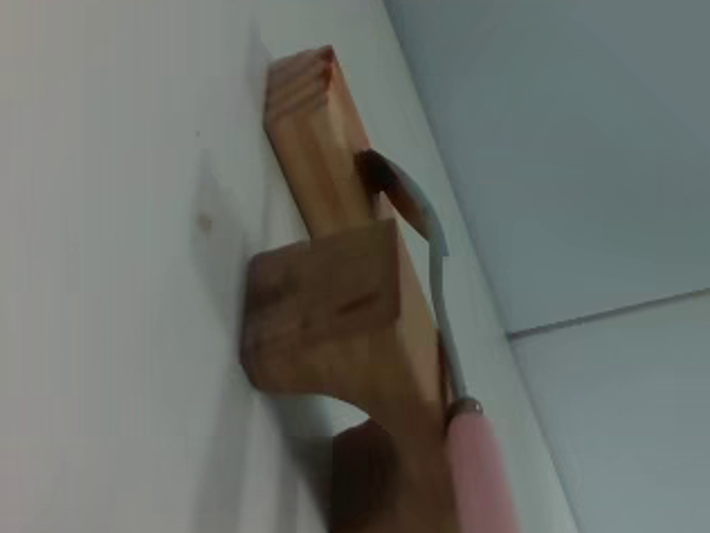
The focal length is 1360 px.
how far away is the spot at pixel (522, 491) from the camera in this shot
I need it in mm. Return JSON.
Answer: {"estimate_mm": 585}
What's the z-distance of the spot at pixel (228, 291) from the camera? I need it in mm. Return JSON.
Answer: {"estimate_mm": 236}
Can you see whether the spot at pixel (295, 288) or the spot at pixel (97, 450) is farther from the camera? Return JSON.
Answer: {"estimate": "spot at pixel (295, 288)"}
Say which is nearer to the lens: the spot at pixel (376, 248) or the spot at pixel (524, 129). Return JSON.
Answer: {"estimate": "spot at pixel (376, 248)"}
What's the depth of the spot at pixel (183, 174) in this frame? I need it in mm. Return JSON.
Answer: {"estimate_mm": 230}
